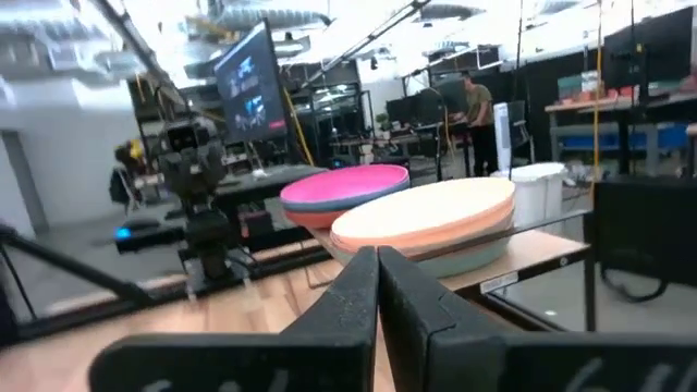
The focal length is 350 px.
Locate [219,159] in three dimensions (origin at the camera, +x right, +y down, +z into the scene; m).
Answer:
(-0.208, -0.061, 0.573)

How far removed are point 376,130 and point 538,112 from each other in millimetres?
2037

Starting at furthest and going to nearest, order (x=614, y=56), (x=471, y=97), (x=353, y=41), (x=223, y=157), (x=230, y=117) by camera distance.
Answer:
(x=353, y=41)
(x=471, y=97)
(x=614, y=56)
(x=230, y=117)
(x=223, y=157)

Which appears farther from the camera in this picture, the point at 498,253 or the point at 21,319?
the point at 21,319

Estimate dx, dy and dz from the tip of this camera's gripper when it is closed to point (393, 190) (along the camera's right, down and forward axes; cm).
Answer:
(5.0, -2.8, 35.6)

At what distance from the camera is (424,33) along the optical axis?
4782mm

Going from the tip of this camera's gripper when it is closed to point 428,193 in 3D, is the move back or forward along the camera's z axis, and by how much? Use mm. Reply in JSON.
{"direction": "forward", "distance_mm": 306}

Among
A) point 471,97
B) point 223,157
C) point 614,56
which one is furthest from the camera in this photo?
point 471,97

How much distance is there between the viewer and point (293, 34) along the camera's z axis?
467.9 cm

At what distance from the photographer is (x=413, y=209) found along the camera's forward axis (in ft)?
1.189

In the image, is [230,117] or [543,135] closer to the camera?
[230,117]

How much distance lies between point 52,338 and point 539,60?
4822 millimetres

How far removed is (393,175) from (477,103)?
11.969 feet

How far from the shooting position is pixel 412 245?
282 mm

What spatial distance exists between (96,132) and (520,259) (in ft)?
18.051

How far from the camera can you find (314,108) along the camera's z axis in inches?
194.41

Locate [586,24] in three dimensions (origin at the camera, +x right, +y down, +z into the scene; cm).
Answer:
(278.2, -200.9, 405.9)

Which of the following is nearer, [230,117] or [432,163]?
[230,117]

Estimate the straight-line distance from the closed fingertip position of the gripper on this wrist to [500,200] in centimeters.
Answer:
22.3

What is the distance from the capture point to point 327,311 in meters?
0.066

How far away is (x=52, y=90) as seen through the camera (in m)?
4.370

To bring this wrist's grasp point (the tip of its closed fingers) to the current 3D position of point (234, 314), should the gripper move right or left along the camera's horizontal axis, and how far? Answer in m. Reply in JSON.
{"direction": "left", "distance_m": 0.204}

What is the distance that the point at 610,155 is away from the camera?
3.110 meters

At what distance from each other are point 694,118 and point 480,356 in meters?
2.954

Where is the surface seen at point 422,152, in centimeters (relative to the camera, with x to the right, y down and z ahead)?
(86.9, -51.4, 411.2)

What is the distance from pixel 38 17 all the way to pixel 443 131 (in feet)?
15.884

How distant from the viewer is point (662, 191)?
1762 mm
